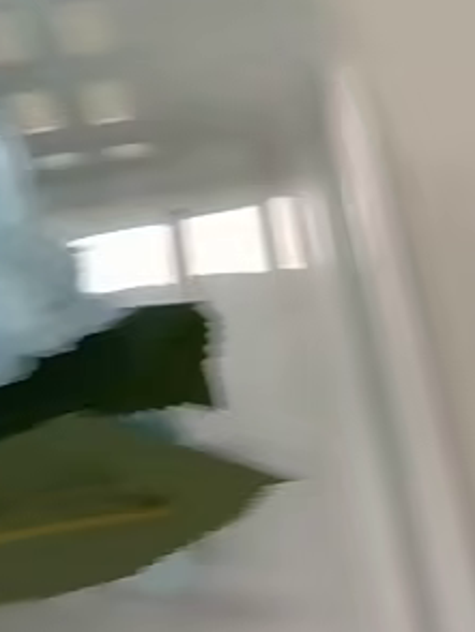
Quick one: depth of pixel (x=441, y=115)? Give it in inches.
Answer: 12.7 inches
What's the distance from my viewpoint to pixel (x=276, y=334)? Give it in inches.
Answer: 11.6 inches
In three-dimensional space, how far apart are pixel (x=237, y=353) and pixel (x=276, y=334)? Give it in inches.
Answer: 0.6 inches
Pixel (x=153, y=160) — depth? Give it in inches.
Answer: 12.3 inches
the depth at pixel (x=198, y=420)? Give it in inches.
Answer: 11.3 inches
